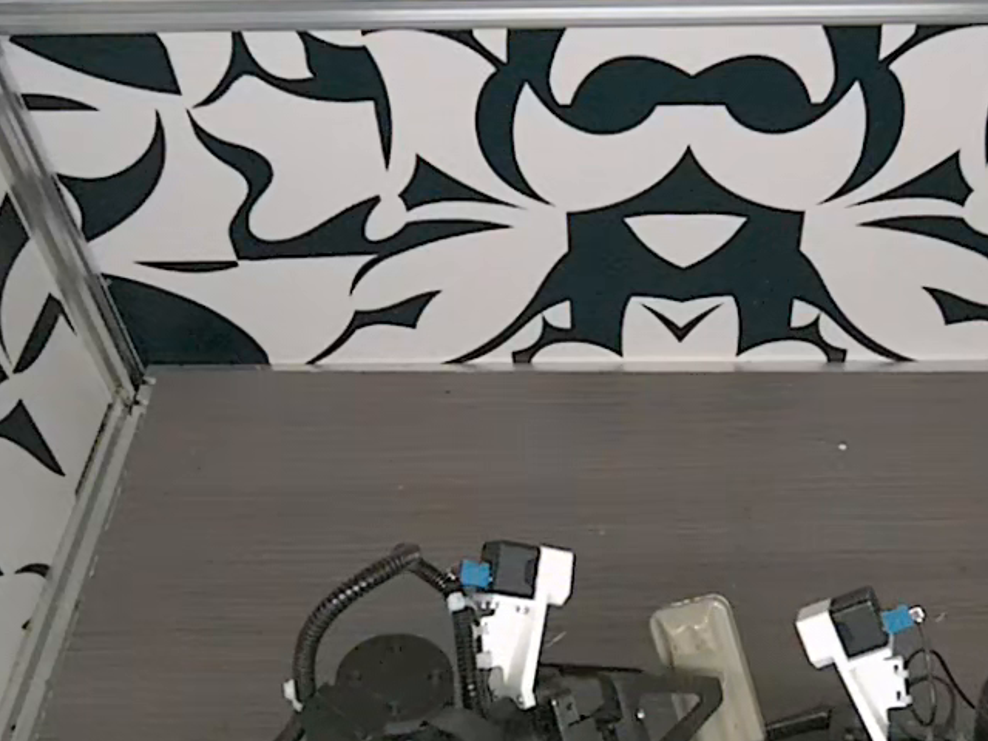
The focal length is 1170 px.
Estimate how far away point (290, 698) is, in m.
0.56
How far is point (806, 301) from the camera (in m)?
1.23
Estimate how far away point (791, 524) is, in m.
1.11
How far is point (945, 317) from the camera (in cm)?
123.2
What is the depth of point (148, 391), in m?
1.23
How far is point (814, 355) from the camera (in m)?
1.27
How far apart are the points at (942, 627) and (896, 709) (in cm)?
37.8
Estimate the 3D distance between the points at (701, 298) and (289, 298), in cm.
42.3
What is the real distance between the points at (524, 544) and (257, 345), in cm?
70.9
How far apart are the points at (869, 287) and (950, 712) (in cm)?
65.1
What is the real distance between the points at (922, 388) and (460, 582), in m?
0.75
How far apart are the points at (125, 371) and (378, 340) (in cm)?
27.0
